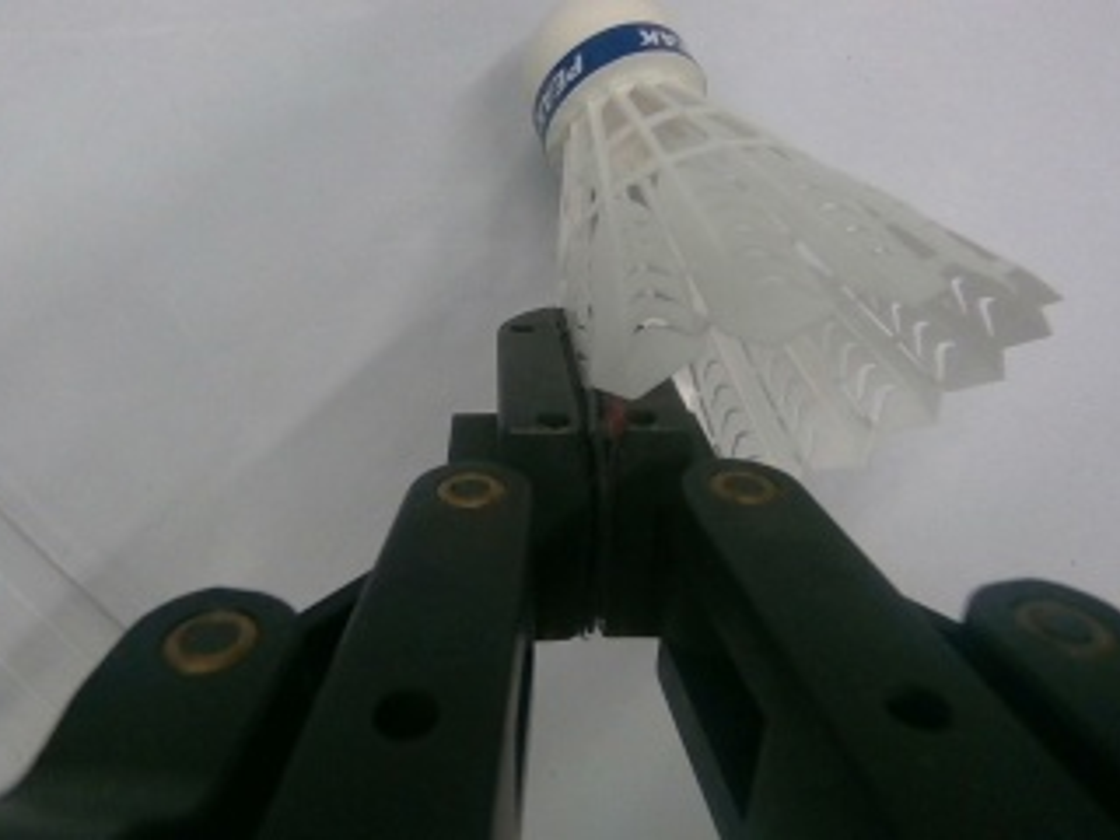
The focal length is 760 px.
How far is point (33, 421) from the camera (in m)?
0.134
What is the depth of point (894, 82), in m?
0.139
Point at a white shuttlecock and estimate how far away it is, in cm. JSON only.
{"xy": [764, 285], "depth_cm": 8.8}
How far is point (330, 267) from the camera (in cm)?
13.6
